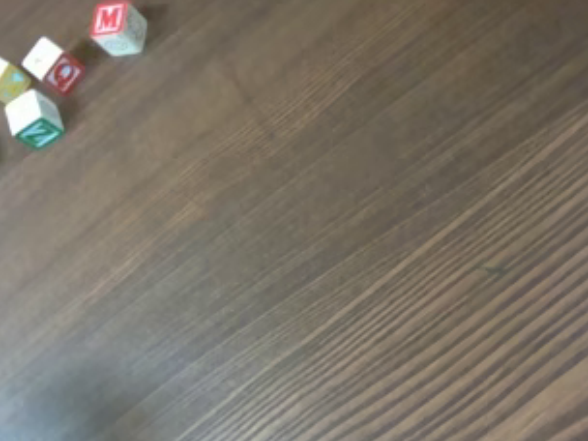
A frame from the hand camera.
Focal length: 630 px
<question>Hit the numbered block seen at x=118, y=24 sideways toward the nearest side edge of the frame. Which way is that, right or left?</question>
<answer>left</answer>
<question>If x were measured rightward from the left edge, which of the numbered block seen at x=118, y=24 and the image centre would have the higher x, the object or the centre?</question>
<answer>the centre</answer>
